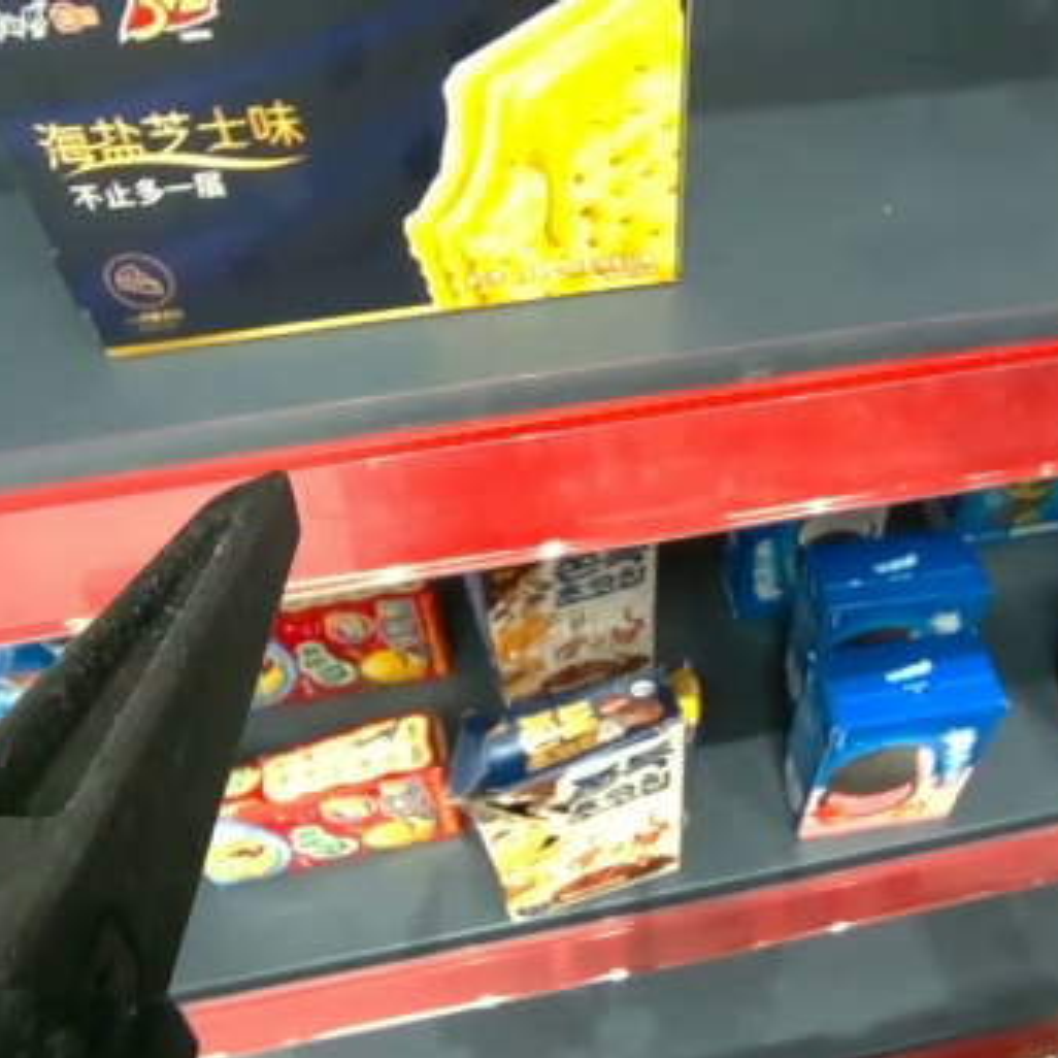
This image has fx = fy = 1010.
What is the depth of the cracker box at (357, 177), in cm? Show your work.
Physical size ~ 16.0 cm
Opposite edges: (20, 177), (682, 177)
Apparent size = 682 - 20 = 662 px
Depth = focal length * physical size / apparent size = 1010 * 16.0 / 662 = 24.4 cm
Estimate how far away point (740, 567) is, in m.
0.658
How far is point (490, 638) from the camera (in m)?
0.592
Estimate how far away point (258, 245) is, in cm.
25.9
